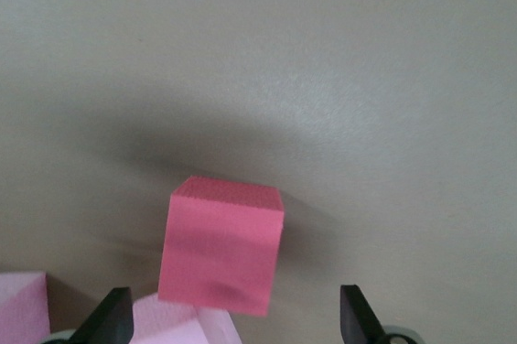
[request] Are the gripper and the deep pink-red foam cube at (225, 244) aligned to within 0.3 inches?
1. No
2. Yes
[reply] 1. No
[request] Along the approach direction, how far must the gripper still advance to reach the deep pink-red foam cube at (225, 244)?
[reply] 1.3 centimeters.
